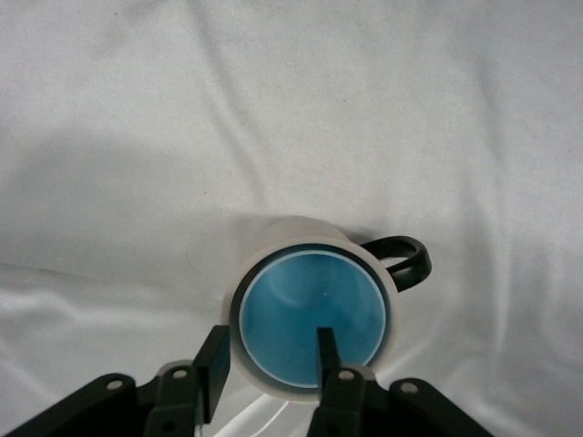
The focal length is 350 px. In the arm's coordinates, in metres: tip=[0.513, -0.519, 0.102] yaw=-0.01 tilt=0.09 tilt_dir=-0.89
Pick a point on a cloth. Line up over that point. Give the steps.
Cloth: at (168, 127)
Going straight down, the gripper lands at: (273, 295)
Error right in the picture ≈ -0.069 m
Error up in the picture ≈ 0.116 m
Picture right, in the arm's axes = (cos(yaw), sin(yaw)) = (cos(-0.01), sin(-0.01)) = (1.000, -0.010)
Picture up, in the arm's axes = (-sin(yaw), cos(yaw)) = (0.010, 1.000)
Move = error right × picture right + error up × picture up = -0.069 × (1.000, -0.010) + 0.116 × (0.010, 1.000) = (-0.068, 0.117) m
Goal = tip + move = (0.513, -0.519) + (-0.068, 0.117) = (0.445, -0.402) m
Length of the move = √((-0.068)² + 0.117²) = 0.135 m
Lined up already (within 0.02 m)? 0.135 ≥ 0.02, so no
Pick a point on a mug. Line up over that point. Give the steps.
Mug: at (306, 279)
Going straight down, the gripper lands at: (273, 295)
Error right in the picture ≈ 0.024 m
Error up in the picture ≈ 0.006 m
Picture right, in the arm's axes = (cos(yaw), sin(yaw)) = (cos(-0.01), sin(-0.01)) = (1.000, -0.010)
Picture up, in the arm's axes = (-sin(yaw), cos(yaw)) = (0.010, 1.000)
Move = error right × picture right + error up × picture up = 0.024 × (1.000, -0.010) + 0.006 × (0.010, 1.000) = (0.024, 0.006) m
Goal = tip + move = (0.513, -0.519) + (0.024, 0.006) = (0.537, -0.513) m
Length of the move = √(0.024² + 0.006²) = 0.025 m
Lined up already (within 0.02 m)? 0.025 ≥ 0.02, so no
